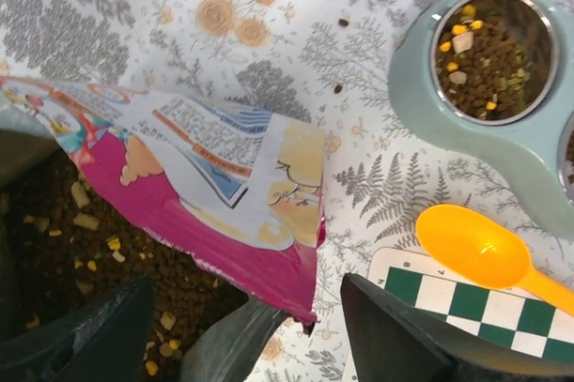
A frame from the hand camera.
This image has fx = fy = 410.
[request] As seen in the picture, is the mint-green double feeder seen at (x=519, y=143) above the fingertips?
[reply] yes
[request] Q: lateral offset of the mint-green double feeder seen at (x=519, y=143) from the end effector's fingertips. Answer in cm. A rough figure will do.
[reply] right by 25
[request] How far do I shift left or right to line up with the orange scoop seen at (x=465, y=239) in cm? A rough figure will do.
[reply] right by 22
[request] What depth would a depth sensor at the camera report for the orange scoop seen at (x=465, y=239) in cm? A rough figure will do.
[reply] 40
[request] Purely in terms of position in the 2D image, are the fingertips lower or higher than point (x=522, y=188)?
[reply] lower
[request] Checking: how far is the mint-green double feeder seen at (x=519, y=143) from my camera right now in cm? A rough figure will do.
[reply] 37
